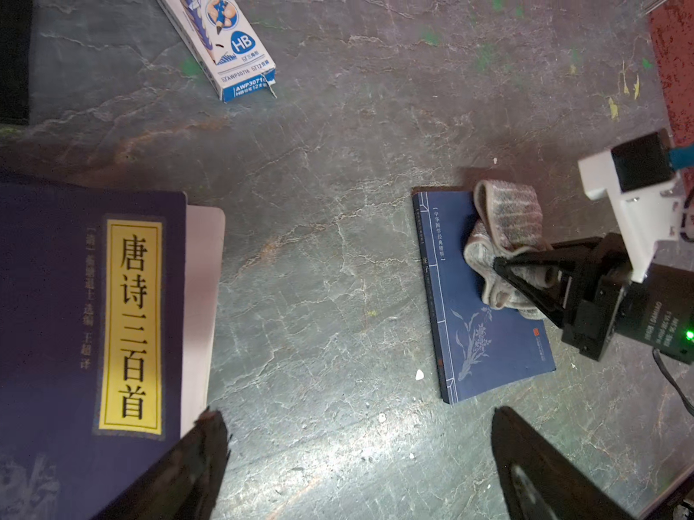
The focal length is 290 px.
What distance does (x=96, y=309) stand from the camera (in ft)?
0.47

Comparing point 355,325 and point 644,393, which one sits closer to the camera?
point 355,325

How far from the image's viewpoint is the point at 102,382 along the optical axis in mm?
142

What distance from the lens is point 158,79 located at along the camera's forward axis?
0.22 meters

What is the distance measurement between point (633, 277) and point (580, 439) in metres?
0.23

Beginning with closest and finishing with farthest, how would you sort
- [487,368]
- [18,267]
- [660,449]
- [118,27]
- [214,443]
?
[214,443], [18,267], [118,27], [487,368], [660,449]

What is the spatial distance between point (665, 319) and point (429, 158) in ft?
0.72

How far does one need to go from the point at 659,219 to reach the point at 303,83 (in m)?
0.29

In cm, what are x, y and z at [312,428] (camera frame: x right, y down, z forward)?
(-2.6, 12.2, 22.9)

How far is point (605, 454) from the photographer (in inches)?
13.44

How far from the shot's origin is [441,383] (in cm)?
26.9

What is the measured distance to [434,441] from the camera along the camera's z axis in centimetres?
26.4

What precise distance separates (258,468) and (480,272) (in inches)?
9.68

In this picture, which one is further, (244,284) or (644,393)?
(644,393)

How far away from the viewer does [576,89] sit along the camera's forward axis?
1.335ft

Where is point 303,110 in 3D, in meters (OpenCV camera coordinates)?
(-0.037, -0.122, 0.257)

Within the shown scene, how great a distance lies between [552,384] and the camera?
0.33 meters
